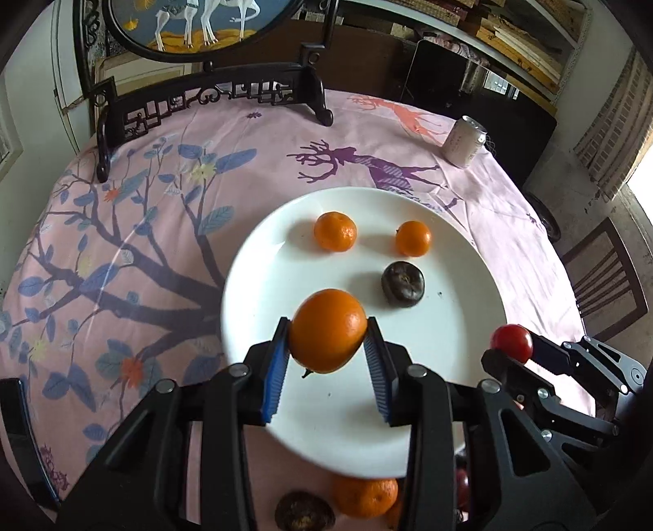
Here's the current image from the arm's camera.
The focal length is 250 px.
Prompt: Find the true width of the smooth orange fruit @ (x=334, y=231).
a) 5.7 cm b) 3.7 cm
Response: b) 3.7 cm

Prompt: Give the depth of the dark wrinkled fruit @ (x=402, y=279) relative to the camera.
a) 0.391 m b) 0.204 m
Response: b) 0.204 m

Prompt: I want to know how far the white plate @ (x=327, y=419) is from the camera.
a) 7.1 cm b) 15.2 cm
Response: b) 15.2 cm

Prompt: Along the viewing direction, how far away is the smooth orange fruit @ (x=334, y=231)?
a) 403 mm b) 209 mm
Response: b) 209 mm

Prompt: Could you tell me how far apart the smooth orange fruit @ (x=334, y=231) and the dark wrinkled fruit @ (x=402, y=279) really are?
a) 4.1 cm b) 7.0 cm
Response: b) 7.0 cm

